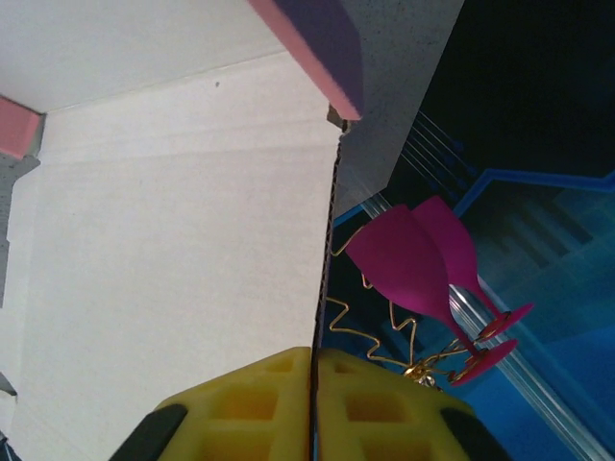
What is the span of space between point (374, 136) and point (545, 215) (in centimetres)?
25.9

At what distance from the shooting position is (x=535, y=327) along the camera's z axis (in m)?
0.629

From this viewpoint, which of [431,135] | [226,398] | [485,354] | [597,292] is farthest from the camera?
[431,135]

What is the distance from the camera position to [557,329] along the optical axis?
58.6cm

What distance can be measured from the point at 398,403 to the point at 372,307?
69.7 cm

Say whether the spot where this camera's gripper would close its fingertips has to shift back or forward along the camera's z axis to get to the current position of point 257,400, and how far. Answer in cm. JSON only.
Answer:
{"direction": "back", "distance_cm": 2.2}

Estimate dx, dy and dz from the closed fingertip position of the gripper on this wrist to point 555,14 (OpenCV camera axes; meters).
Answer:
(0.242, -0.245, 0.270)

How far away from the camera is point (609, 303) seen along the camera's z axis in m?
0.483

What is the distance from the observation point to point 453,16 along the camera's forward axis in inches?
17.29

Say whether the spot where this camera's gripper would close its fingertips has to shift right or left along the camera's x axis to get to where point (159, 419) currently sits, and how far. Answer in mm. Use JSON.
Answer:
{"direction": "left", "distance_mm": 25}

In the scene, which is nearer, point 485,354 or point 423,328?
point 485,354

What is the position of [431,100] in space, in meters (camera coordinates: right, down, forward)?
(0.187, -0.195, 0.559)

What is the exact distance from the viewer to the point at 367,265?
0.382 m

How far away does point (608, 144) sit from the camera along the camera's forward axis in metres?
0.386

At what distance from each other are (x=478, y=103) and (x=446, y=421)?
20.47 inches

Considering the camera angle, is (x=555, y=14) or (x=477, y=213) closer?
(x=555, y=14)

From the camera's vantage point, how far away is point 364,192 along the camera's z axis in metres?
0.743

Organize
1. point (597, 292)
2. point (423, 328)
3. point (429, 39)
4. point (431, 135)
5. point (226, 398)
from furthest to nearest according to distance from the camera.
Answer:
point (423, 328), point (431, 135), point (597, 292), point (429, 39), point (226, 398)

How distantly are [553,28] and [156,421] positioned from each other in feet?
1.556

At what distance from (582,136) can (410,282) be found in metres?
0.254

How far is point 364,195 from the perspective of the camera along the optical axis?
0.754 m

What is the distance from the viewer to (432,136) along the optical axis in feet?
1.966

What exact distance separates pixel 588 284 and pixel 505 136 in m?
0.227

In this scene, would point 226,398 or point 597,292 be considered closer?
point 226,398

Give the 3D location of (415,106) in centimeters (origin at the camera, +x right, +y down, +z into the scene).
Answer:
(16.5, -18.9, 56.9)

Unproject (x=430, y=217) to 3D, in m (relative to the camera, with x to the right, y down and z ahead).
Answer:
(0.145, -0.015, 0.439)

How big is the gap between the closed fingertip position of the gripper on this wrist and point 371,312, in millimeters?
673
